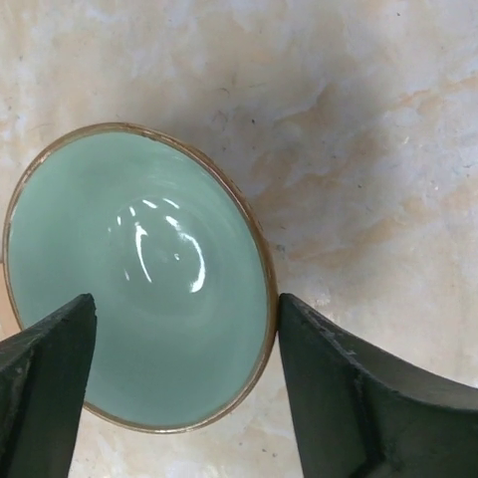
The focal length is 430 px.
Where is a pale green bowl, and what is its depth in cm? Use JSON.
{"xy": [130, 228], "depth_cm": 18.1}
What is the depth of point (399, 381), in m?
0.076
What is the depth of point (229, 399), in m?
0.149
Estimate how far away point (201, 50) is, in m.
0.195
